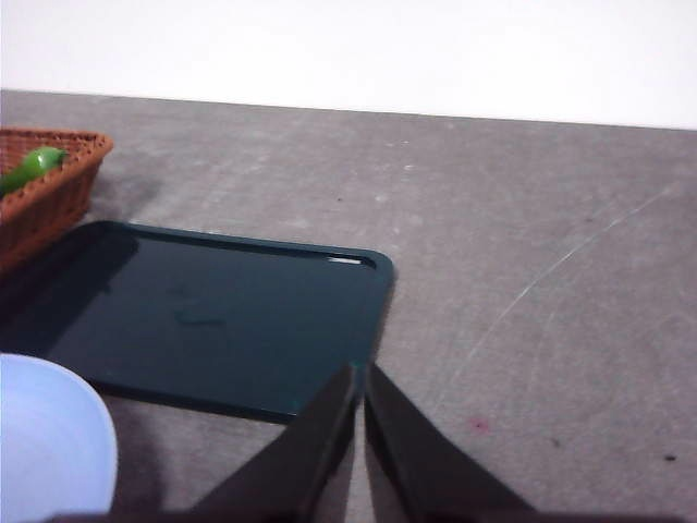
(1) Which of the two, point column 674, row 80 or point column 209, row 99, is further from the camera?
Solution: Point column 209, row 99.
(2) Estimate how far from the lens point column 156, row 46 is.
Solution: 72.0 cm.
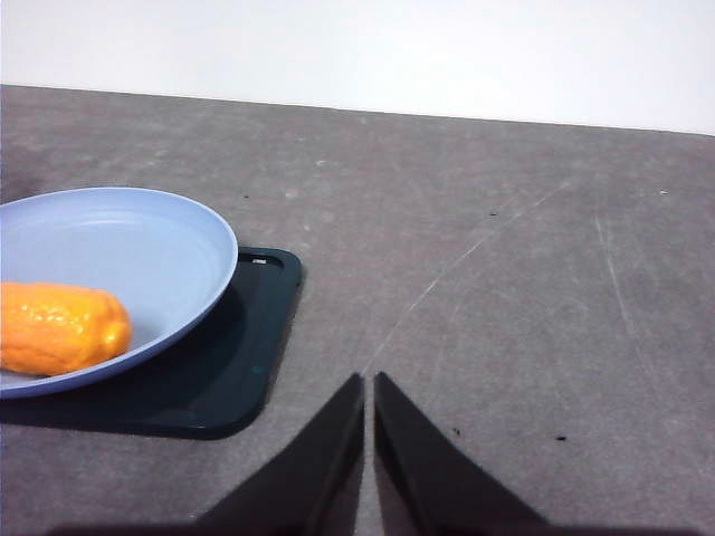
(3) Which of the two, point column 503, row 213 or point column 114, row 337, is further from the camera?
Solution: Point column 503, row 213.
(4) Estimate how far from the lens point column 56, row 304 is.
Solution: 24.2 cm.
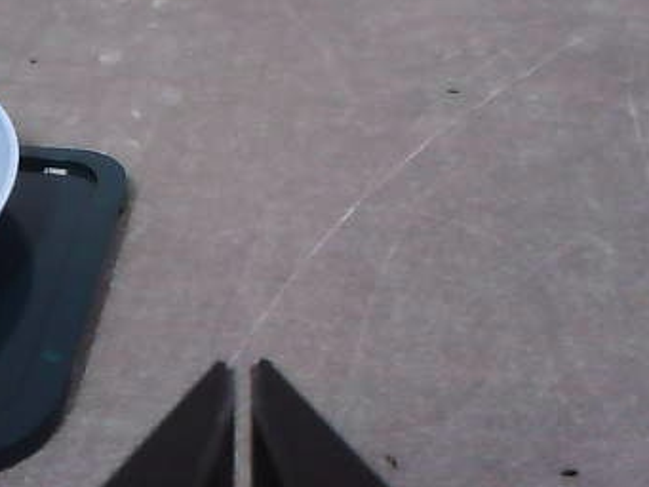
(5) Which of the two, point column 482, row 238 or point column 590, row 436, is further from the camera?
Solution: Point column 482, row 238.
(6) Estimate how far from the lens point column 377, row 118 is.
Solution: 42.7 cm.
